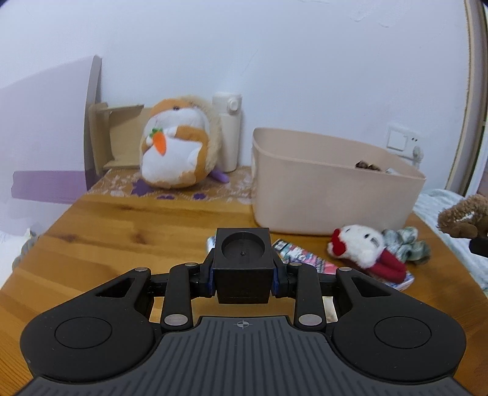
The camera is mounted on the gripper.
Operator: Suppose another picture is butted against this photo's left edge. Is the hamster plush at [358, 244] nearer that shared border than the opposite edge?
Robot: no
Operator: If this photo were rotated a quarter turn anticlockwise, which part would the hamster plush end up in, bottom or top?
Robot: top
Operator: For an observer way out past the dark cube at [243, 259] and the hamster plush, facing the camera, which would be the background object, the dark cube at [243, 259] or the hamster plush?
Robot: the dark cube
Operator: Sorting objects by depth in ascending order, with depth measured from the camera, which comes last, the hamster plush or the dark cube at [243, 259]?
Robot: the hamster plush
